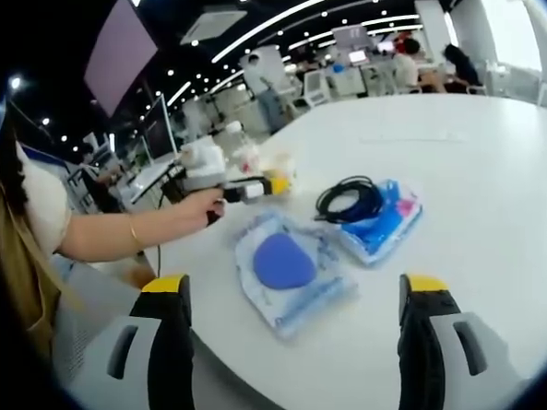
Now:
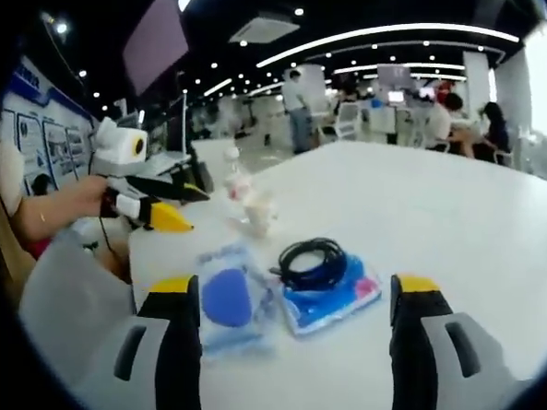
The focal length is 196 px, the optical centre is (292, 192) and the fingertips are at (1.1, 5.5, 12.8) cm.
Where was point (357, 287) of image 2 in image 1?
[399, 208]
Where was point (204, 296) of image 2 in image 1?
[255, 269]
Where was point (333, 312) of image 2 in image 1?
[390, 235]
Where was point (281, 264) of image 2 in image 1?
[321, 210]
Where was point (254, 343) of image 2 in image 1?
[336, 286]
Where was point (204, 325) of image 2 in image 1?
[271, 298]
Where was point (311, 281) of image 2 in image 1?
[357, 214]
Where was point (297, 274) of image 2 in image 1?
[340, 213]
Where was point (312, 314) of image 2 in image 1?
[373, 241]
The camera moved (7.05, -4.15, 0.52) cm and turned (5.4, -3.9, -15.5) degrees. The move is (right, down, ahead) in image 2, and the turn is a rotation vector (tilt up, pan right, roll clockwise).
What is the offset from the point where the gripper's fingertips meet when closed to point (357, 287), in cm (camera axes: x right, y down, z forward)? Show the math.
Same point in image 1: (399, 208)
Lens distortion: too large to triangulate
Estimated depth ≈ 23.7 cm
Right of the camera ≈ 9.0 cm
Down from the camera ≈ 13.1 cm
From the fingertips = (right, down, depth) - fingertips = (9.0, 13.1, 23.7) - (1.1, 5.5, 12.8) = (7.9, 7.6, 10.9) cm
Would closing now pinch that exact spot? no
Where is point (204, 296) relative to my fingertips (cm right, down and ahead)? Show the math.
Same point in image 1: (255, 269)
Lens distortion: too large to triangulate
Estimated depth ≈ 24.6 cm
Right of the camera ≈ -13.5 cm
Down from the camera ≈ 15.8 cm
From the fingertips = (right, down, depth) - fingertips = (-13.5, 15.8, 24.6) - (1.1, 5.5, 12.8) = (-14.6, 10.3, 11.8) cm
Would closing now pinch that exact spot? no
